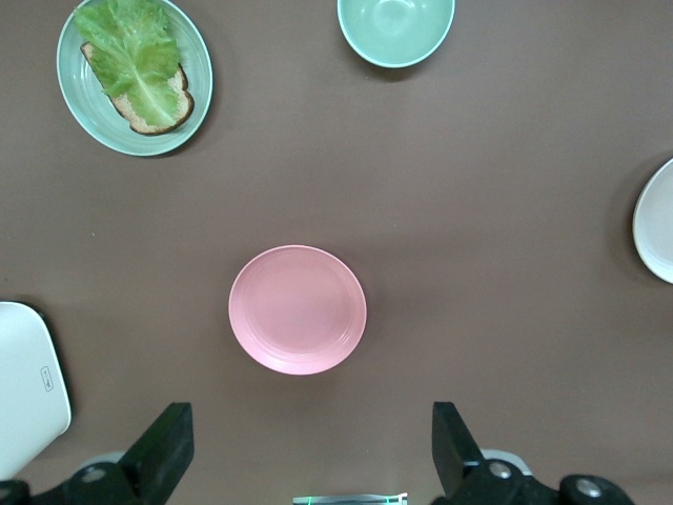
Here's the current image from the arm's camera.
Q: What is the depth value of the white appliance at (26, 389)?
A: around 0.563 m
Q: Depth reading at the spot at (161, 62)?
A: around 0.513 m
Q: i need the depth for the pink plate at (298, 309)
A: around 0.607 m
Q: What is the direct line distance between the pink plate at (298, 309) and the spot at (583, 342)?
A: around 0.430 m
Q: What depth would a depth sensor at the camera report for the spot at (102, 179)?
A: around 0.570 m
